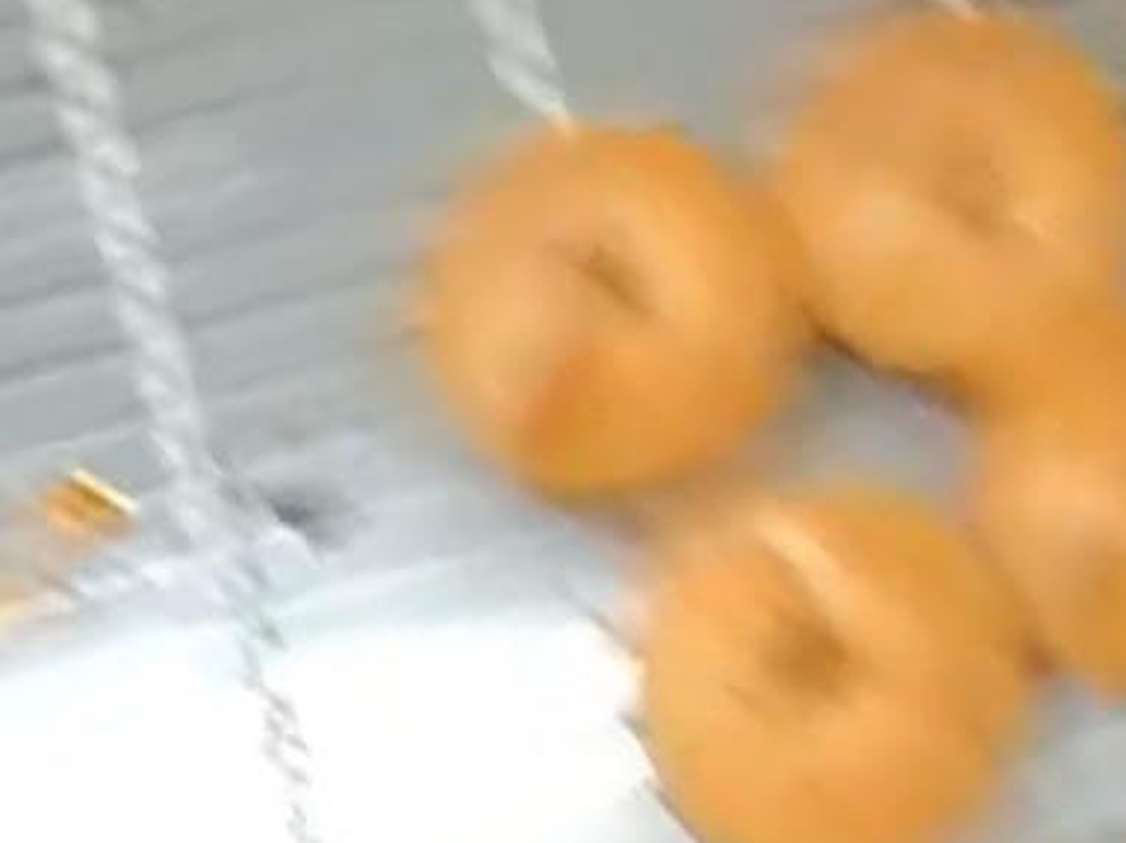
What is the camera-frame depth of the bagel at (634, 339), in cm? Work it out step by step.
Opposite edges: (405, 319), (811, 322)
Physical size across the view ≈ 10.9 cm
Apparent size = √((811 - 405)² + (322 - 319)²) = 406 px
Focal length ≈ 2210 px
Depth = focal length · physical size / apparent size = 2210 · 10.9 / 406 = 59.3 cm
